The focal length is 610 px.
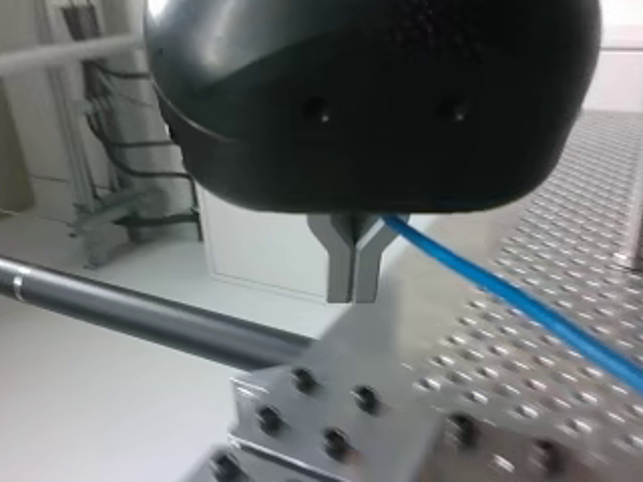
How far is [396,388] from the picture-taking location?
0.266 metres

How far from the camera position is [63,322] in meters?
1.662

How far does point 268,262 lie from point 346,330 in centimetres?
144.0

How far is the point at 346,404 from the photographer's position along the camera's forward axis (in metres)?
0.257

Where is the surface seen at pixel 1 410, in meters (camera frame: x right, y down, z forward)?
(-0.705, 0.374, 1.321)

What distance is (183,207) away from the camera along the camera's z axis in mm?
2105

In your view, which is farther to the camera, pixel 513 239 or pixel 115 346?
pixel 115 346

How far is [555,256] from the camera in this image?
39.0 cm

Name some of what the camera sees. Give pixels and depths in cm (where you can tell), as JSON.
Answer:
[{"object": "cable", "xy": [567, 336]}, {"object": "dark bar", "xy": [73, 298], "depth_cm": 42.2}]

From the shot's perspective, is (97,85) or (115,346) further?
(97,85)

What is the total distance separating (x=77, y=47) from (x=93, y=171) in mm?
454

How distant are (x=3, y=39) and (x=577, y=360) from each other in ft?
8.141

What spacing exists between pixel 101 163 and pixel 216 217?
53.7cm

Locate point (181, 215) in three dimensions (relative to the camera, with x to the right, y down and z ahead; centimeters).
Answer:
(-47.8, -8.6, 208.3)

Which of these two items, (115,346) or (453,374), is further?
(115,346)

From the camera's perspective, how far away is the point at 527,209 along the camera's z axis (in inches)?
18.43

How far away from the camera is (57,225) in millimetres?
2343

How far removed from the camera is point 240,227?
1.751 meters
